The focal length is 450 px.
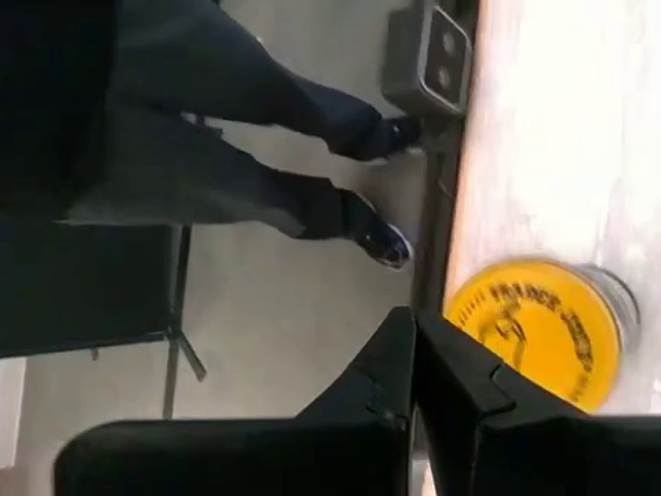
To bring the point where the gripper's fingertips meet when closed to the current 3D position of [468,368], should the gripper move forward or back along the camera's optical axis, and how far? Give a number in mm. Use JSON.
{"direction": "back", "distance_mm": 37}

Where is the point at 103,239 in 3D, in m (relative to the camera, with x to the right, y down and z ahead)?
(-0.768, -0.031, 1.604)

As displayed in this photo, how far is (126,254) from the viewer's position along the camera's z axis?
1.663m

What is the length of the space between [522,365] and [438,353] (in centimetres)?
6.1

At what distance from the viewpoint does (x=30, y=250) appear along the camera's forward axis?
146.6 cm

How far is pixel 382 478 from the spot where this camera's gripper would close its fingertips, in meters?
0.074

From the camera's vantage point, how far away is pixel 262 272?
1.530 m

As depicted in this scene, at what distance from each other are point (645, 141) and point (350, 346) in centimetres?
113.5

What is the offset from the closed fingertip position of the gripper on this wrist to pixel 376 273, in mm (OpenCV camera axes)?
(109, 52, 1125)

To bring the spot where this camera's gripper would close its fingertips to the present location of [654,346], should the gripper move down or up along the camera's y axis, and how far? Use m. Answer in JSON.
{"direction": "down", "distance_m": 0.025}

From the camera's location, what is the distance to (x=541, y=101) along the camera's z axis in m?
0.225

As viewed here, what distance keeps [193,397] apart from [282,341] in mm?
530

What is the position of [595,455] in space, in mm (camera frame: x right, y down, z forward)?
(21, 17, 33)

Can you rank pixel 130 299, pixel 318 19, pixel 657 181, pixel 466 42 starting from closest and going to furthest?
pixel 657 181 < pixel 466 42 < pixel 318 19 < pixel 130 299

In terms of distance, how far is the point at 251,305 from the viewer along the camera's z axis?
1.555 metres

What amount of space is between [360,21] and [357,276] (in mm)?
718

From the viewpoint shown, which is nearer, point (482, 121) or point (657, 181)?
point (657, 181)

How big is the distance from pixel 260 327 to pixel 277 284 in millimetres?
161

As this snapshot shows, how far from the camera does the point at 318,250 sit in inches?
54.10

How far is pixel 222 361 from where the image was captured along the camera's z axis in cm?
163.2

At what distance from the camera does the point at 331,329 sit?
132.2 cm

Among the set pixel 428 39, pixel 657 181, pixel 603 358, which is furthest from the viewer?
pixel 428 39

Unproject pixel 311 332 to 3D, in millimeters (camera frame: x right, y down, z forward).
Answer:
(-52, 257, 1369)

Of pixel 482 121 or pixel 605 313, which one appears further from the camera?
pixel 482 121

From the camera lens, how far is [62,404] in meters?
2.401

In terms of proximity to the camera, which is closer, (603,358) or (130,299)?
(603,358)

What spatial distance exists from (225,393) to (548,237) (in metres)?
1.562
